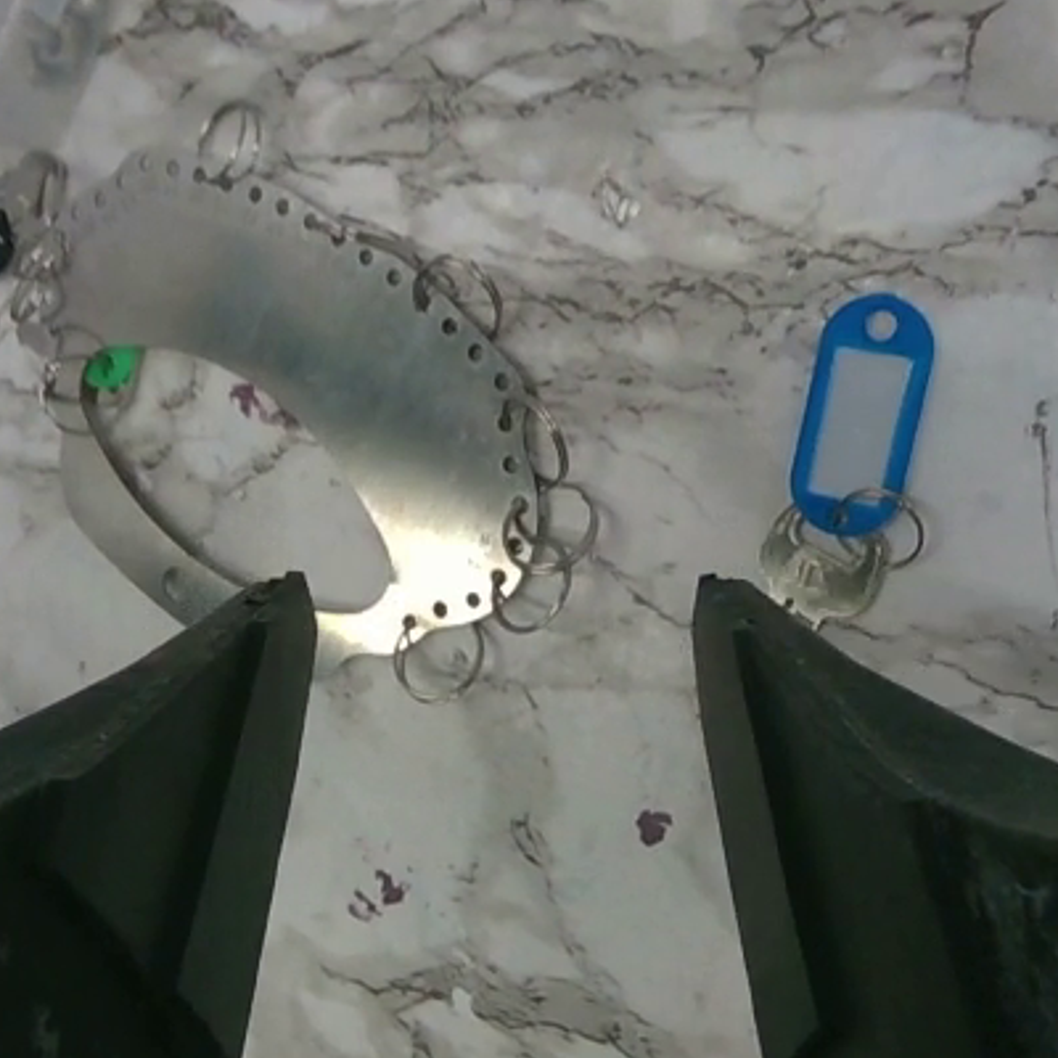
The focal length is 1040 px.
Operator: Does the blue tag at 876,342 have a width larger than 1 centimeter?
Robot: yep
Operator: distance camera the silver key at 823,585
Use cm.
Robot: That's 21.5 centimeters.
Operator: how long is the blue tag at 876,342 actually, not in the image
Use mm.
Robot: My estimate is 49 millimeters.
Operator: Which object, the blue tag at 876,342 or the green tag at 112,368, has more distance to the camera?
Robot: Probably the green tag.
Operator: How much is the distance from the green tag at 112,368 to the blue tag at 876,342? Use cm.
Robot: It's about 20.9 centimeters.
